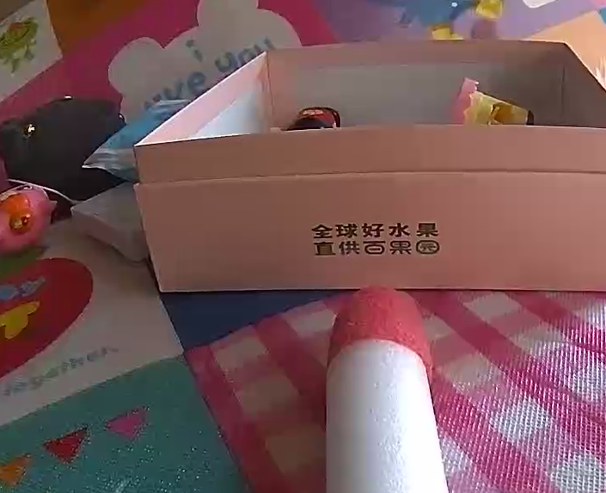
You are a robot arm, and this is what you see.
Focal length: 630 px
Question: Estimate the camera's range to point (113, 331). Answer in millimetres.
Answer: I'd estimate 270 millimetres.

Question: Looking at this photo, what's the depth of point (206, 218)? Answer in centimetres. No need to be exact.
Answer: Somewhere near 26 centimetres.

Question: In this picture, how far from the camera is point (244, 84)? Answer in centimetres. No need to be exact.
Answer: Somewhere near 39 centimetres.

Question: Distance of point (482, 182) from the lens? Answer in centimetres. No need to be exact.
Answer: I'd say 23 centimetres.

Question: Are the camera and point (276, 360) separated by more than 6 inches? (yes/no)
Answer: yes

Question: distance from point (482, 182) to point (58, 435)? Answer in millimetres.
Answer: That's roughly 180 millimetres.

